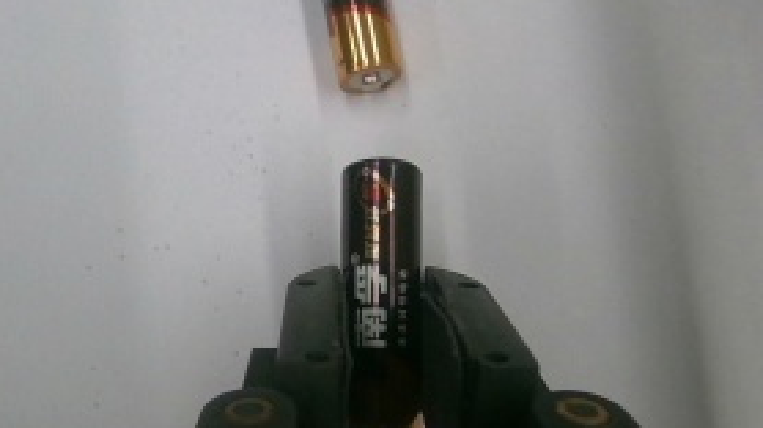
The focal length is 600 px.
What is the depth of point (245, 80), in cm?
13.7
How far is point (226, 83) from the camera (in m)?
0.136
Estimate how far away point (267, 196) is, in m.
0.135
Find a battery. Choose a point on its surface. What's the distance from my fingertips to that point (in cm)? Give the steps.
Where the fingertips would meet: pixel (381, 339), depth: about 11.2 cm
Battery: pixel (360, 28), depth: about 12.6 cm
Forward = object depth - fingertip depth = 12.6 - 11.2 = 1.4 cm
Right of the fingertips: about -0.3 cm
Down from the fingertips: about -6.5 cm
Straight-line distance = sqrt(forward^2 + right^2 + down^2) = sqrt(1.4^2 + (-0.3)^2 + (-6.5)^2) = 6.7 cm
